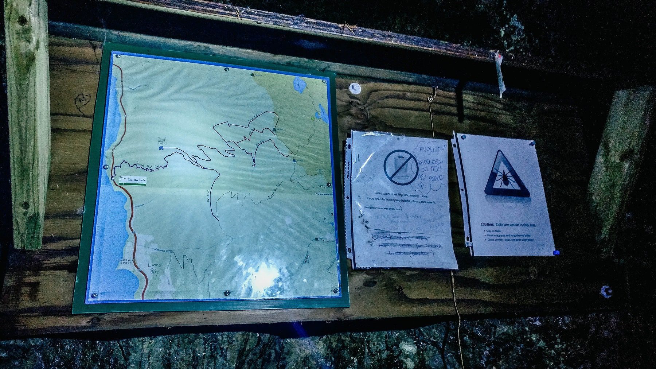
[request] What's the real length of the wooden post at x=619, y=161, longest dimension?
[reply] about 41.6cm
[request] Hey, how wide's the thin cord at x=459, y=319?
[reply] about 0.3cm
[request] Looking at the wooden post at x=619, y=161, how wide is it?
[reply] about 10.6cm
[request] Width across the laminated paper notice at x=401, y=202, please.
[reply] about 20.8cm
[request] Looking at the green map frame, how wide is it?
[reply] about 49.2cm
